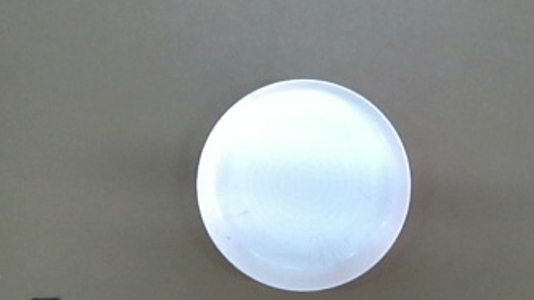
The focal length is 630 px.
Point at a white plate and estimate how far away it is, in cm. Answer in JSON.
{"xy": [304, 175], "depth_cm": 55.2}
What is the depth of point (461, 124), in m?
0.56
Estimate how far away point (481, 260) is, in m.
0.56
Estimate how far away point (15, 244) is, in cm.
56.9
